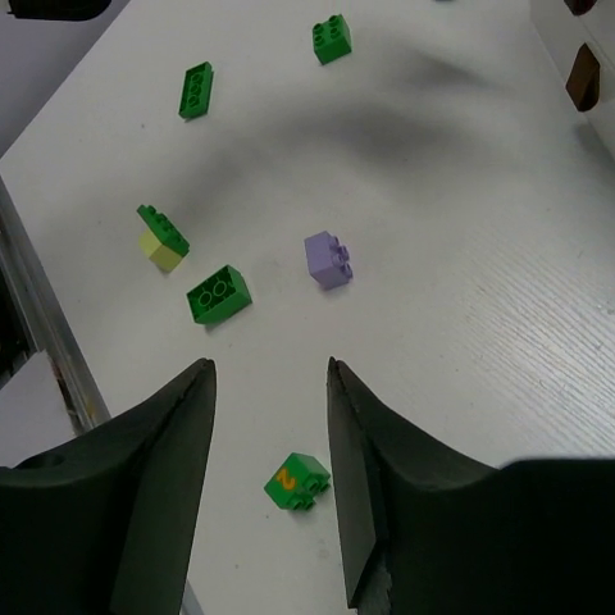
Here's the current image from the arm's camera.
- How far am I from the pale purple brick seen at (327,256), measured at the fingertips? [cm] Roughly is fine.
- approx. 23 cm
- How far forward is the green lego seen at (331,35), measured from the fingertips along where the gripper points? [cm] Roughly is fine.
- approx. 41 cm
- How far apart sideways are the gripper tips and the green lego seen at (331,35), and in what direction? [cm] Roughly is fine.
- right 4 cm
